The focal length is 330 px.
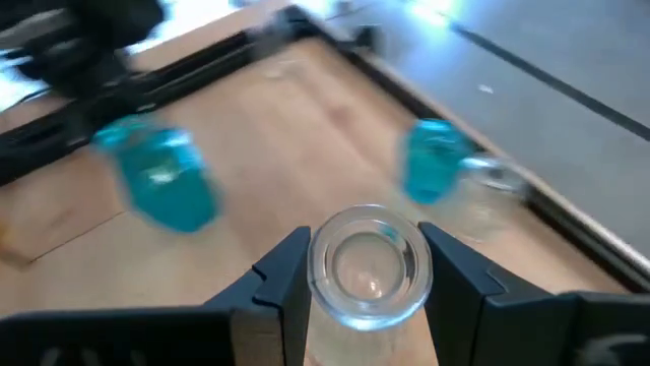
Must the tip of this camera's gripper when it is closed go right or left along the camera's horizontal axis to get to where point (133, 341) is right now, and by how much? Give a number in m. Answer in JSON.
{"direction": "left", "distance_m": 0.032}

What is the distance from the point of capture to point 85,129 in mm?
499

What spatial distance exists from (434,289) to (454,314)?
11mm

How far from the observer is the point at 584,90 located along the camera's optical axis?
1670mm

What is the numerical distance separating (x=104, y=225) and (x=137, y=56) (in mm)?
391

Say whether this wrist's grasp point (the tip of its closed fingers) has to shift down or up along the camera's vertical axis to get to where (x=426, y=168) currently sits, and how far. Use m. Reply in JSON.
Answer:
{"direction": "up", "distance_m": 0.036}

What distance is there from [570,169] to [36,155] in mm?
1764

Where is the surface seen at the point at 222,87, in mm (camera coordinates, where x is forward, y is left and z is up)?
(557, 183, 164)

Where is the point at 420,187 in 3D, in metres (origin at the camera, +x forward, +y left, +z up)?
(0.376, -0.103, -0.003)

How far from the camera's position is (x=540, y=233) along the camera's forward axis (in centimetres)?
36.0

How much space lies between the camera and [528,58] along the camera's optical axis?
1.85m

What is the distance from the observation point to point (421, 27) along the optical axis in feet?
6.99

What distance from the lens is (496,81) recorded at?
1784mm

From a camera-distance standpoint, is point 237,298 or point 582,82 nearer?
point 237,298

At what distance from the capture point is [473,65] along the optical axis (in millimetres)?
1875

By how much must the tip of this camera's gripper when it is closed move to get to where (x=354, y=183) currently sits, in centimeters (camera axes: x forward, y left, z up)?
(31.3, -2.0, 2.0)

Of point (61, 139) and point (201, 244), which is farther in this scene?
point (61, 139)

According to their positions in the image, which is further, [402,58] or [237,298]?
[402,58]

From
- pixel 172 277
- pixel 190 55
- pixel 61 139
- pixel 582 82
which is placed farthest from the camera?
pixel 582 82

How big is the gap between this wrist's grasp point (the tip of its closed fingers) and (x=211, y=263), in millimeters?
267

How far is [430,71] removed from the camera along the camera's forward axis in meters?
1.87

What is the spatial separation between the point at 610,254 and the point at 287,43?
56.5 centimetres

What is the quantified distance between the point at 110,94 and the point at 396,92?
0.43 metres

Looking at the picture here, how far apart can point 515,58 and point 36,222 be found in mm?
2186

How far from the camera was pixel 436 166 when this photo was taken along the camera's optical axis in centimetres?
33.8

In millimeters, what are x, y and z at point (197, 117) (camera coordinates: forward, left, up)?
(522, 212, 107)

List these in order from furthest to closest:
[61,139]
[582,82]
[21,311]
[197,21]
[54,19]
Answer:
[582,82] > [197,21] > [61,139] > [21,311] > [54,19]
